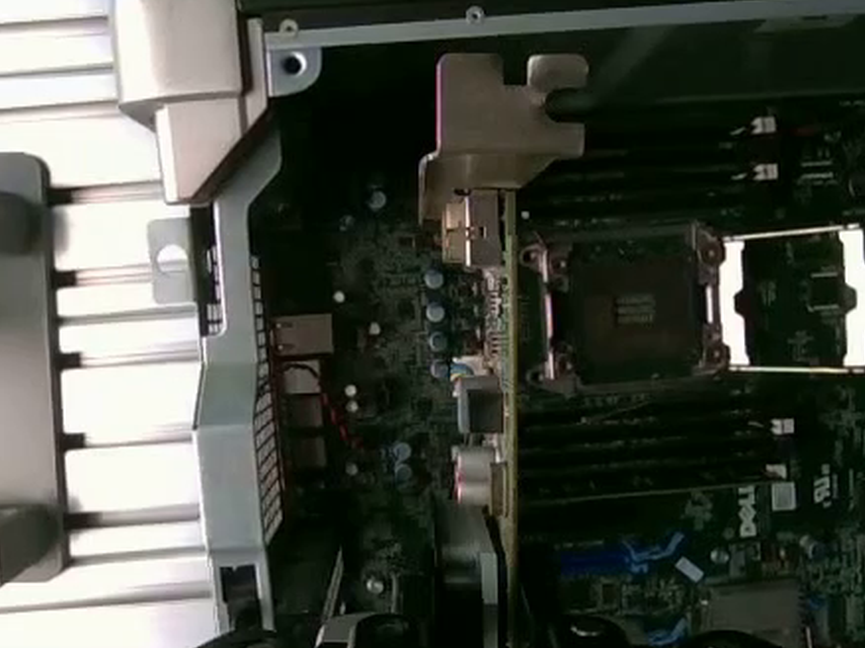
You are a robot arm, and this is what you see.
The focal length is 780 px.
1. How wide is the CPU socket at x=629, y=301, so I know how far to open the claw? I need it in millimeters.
82 mm
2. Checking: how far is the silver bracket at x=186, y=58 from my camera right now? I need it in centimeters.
20.5 cm
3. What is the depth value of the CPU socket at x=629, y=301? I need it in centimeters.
36.0 cm
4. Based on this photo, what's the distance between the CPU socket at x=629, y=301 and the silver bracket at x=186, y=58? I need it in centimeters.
22.7 cm
